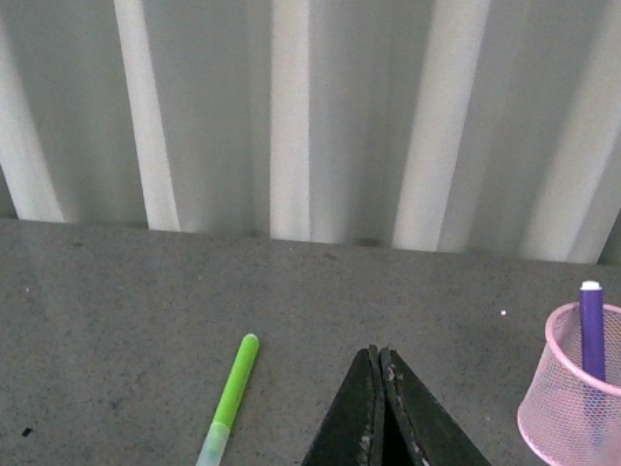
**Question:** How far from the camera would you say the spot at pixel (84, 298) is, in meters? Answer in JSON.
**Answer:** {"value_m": 0.536}

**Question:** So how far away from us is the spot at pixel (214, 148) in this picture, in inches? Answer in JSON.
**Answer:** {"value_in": 24.1}

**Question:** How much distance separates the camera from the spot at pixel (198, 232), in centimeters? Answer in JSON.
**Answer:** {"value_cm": 65.6}

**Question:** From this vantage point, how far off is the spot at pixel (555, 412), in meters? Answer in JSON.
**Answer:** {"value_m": 0.374}

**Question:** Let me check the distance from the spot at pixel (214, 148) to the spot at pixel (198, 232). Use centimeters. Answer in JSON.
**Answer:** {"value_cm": 10.6}

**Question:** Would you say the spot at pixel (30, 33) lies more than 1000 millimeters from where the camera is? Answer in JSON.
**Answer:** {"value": false}

